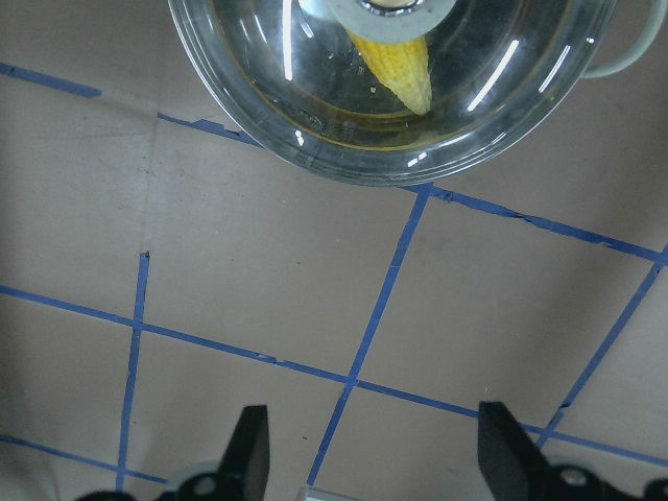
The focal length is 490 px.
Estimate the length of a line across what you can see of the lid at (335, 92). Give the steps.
Real size ≈ 20.1 cm
Edge pixels: (211, 92), (566, 92)
Apparent size = 566 − 211 = 355 px
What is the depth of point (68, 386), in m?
0.573
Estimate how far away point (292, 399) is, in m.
0.557
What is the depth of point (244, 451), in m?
0.123
